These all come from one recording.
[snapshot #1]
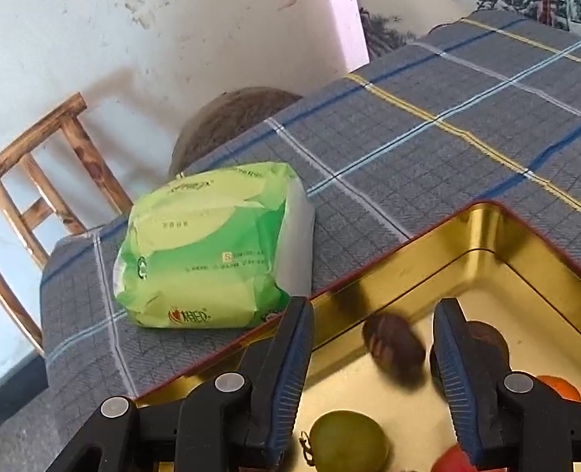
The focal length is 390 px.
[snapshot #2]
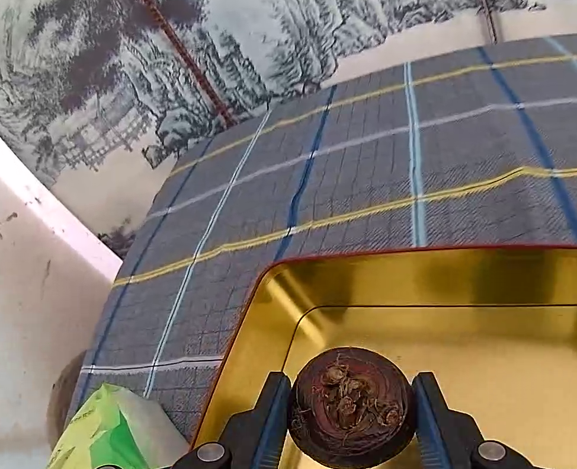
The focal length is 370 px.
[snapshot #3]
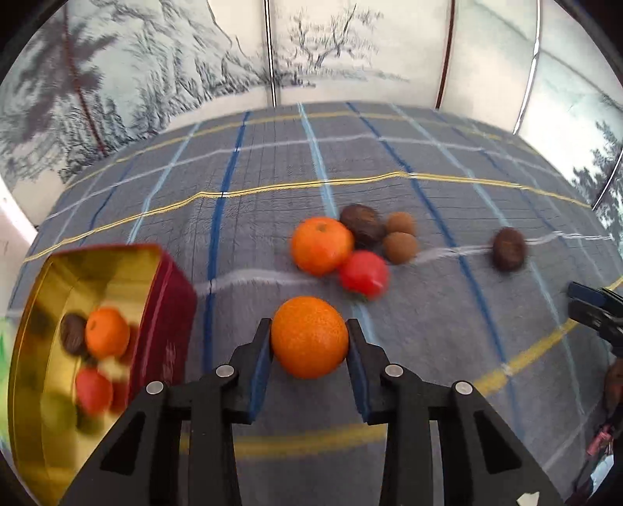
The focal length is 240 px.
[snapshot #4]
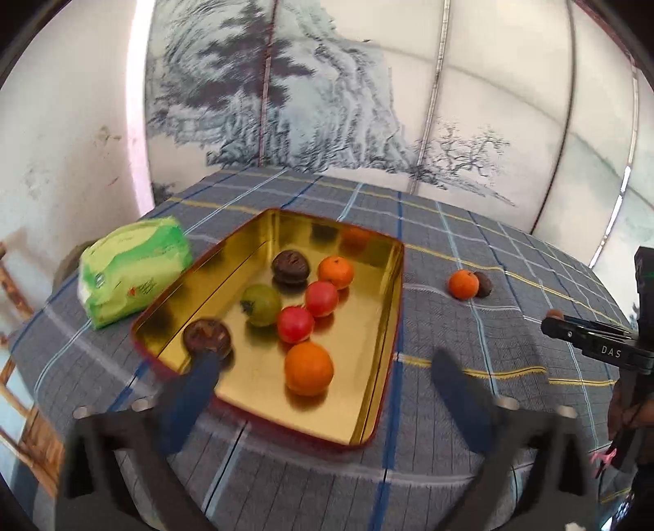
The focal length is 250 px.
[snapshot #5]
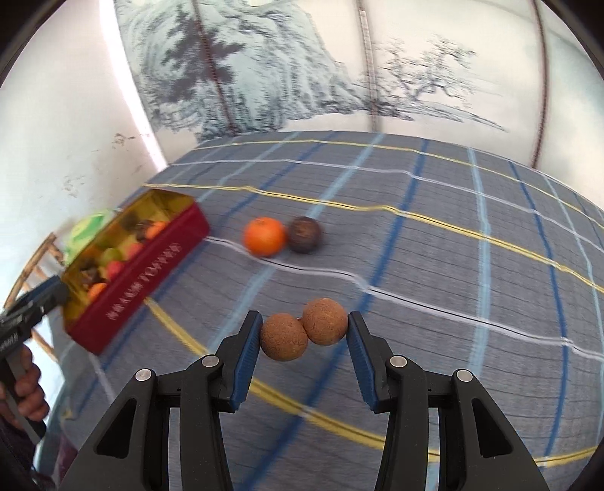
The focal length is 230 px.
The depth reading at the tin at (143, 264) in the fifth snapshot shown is 216 millimetres.
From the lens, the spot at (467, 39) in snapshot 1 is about 417 millimetres away.
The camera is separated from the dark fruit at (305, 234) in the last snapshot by 222 millimetres.
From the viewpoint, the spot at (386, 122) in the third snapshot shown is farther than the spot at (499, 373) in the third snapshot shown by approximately 238 millimetres.
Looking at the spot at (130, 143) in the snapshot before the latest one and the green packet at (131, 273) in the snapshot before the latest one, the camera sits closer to the green packet at (131, 273) in the snapshot before the latest one.
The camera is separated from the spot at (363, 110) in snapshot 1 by 369 millimetres.
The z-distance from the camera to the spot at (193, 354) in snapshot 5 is 170 millimetres.
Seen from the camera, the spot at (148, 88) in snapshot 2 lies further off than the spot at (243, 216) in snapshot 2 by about 262 millimetres.
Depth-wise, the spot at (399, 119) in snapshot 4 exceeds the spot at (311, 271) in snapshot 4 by 313 millimetres.
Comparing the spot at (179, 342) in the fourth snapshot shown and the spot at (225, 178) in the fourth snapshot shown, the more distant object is the spot at (225, 178) in the fourth snapshot shown.
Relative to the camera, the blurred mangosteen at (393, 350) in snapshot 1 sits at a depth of 192 millimetres.
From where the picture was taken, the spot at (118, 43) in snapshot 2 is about 537 millimetres away.
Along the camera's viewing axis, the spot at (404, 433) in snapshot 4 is 155 millimetres out.
